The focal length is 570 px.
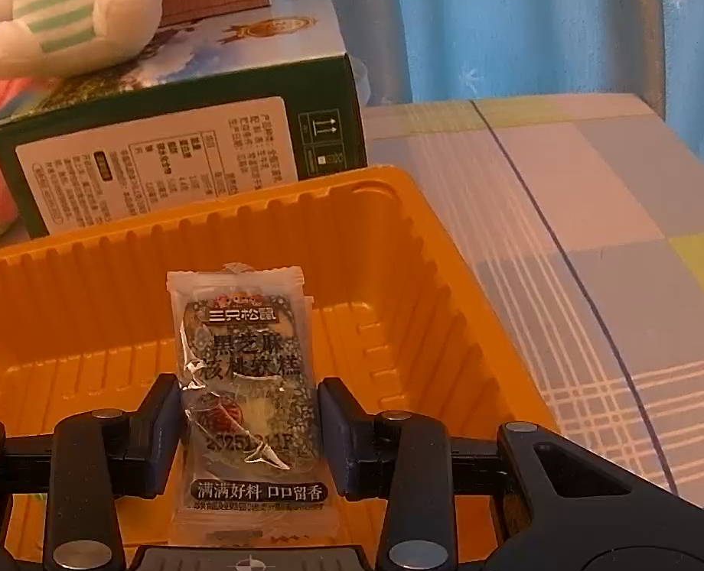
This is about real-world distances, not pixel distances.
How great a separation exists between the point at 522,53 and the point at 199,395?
22.64 inches

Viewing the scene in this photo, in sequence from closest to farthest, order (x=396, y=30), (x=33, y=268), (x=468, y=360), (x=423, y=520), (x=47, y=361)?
1. (x=423, y=520)
2. (x=468, y=360)
3. (x=33, y=268)
4. (x=47, y=361)
5. (x=396, y=30)

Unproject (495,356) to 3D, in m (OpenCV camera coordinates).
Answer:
(0.050, 0.024, 0.193)

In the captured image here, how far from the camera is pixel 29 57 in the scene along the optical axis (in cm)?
25.7

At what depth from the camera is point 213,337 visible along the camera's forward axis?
0.464 feet

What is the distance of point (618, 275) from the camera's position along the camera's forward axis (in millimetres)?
311

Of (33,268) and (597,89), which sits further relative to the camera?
(597,89)

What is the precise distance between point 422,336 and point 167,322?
5.52 inches

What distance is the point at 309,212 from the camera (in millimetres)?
286

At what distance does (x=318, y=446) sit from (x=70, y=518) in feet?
0.249

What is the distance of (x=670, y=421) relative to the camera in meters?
0.235

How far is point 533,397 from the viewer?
0.177 metres

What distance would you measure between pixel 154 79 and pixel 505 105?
33.9 cm

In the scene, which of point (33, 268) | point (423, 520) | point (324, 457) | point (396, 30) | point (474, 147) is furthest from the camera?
point (396, 30)

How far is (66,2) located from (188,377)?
0.234m

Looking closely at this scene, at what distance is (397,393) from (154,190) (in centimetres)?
16.5

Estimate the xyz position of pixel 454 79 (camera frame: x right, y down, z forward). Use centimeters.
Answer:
(12.0, -22.6, 60.6)

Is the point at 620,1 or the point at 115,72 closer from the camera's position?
the point at 115,72

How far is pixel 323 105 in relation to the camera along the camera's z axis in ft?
0.893

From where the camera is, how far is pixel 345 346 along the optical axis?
0.953 ft

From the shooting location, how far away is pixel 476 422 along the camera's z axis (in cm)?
19.7

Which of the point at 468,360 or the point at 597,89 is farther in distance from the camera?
the point at 597,89

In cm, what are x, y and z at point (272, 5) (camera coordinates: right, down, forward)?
(-5.0, -19.4, 36.1)
